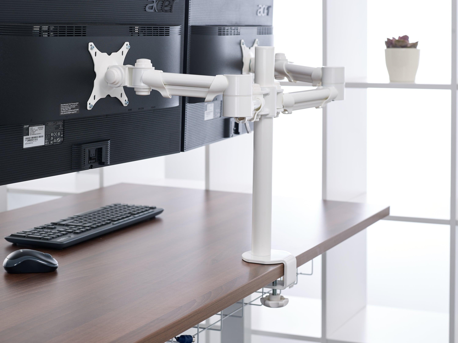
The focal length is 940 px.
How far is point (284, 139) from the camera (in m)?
3.56
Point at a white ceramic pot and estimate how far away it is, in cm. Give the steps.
Position in the image: (402, 63)
Opposite edges: (400, 47), (404, 82)
Size in the image = √((404 − 400)² + (82 − 47)²) = 35 px
Real size ≈ 9.7 cm
Depth = focal length × real size / size in the image = 940 × 9.7 / 35 = 260.5 cm
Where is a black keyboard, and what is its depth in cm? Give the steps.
Position in the image: (84, 225)
Opposite edges: (7, 240), (162, 209)
Size in the image = √((162 − 7)² + (240 − 209)²) = 158 px
Real size ≈ 34.1 cm
Depth = focal length × real size / size in the image = 940 × 34.1 / 158 = 202.9 cm
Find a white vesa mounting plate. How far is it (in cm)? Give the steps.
Position in the image: (100, 74)
Opposite edges: (90, 109), (107, 54)
Size in the image = √((107 − 90)² + (109 − 54)²) = 58 px
Real size ≈ 10.5 cm
Depth = focal length × real size / size in the image = 940 × 10.5 / 58 = 170.2 cm
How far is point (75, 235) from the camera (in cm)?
195.3
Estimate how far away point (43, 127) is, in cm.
165.8
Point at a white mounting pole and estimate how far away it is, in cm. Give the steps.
Position in the image: (265, 184)
Opposite edges: (260, 46), (271, 306)
Size in the image = √((271 − 260)² + (306 − 46)²) = 260 px
Real size ≈ 49.6 cm
Depth = focal length × real size / size in the image = 940 × 49.6 / 260 = 179.3 cm
